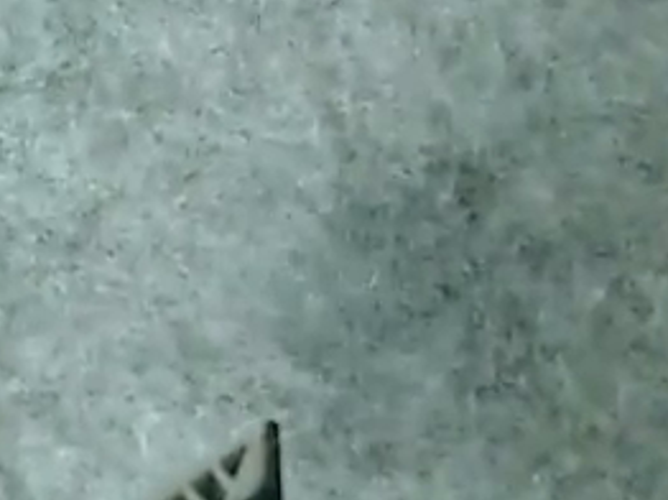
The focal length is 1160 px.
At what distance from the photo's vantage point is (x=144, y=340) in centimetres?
16.6

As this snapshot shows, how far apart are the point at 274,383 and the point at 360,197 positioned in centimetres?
2.9

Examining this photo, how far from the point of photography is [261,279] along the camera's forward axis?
0.544 feet

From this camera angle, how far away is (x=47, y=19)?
171 millimetres

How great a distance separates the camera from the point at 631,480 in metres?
0.16

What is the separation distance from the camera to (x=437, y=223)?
165 millimetres

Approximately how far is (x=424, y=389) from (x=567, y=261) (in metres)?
0.03

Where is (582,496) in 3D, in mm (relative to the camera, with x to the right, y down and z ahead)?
(35, 35, 161)

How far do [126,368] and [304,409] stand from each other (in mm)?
26

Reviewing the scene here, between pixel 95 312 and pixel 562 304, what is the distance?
0.07m

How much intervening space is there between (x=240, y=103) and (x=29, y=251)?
0.04 metres

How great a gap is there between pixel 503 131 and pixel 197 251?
0.05 metres

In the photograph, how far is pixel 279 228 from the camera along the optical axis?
0.17 metres

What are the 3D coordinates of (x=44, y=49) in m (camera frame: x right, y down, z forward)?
(-0.042, -0.029, 0.170)

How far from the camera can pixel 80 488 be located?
0.539 feet

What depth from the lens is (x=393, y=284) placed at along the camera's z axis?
6.49 inches

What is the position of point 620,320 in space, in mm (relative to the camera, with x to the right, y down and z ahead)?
(41, 10, 163)

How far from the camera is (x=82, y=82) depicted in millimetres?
170
